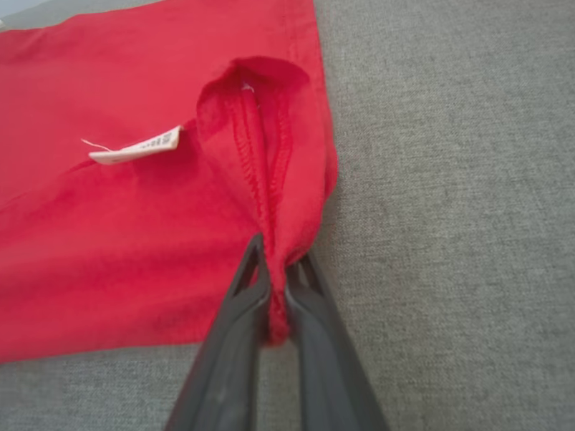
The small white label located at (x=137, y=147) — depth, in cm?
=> 14.2 cm
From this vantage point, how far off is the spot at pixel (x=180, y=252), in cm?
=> 12.9 cm
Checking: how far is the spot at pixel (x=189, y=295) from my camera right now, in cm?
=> 12.4 cm
